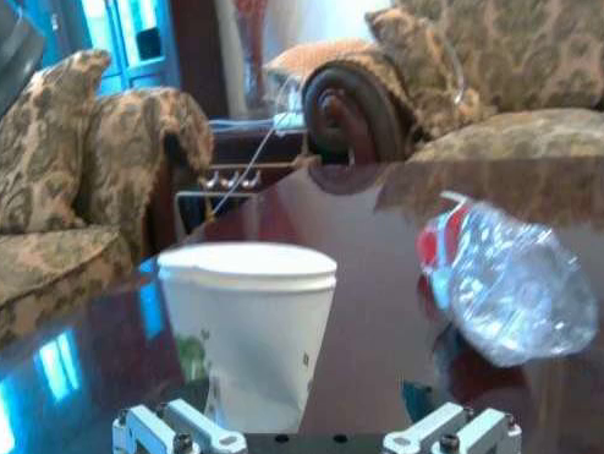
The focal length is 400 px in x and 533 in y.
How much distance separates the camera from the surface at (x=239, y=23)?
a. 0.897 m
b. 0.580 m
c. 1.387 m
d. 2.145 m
d. 2.145 m
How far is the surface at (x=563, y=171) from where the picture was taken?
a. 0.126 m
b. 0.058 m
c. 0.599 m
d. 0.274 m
c. 0.599 m
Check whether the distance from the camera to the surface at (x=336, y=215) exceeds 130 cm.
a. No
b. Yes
a. No
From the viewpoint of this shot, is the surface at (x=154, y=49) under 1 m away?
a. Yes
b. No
b. No
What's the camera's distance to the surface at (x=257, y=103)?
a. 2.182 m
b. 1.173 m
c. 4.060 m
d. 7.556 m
a. 2.182 m
